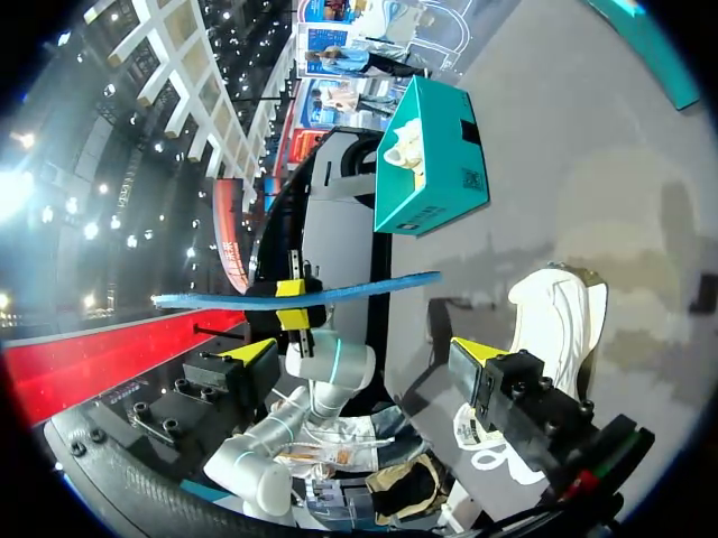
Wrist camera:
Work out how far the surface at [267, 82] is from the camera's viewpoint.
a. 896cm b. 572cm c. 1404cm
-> b
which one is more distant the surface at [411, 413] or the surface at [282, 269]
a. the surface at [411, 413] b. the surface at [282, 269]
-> b
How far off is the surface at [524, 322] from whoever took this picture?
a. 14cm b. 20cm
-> b
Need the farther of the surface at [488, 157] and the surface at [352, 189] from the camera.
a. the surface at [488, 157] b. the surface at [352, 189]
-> b
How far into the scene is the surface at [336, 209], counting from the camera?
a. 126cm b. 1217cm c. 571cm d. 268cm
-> d
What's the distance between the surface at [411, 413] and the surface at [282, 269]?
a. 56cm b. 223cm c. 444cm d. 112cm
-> b
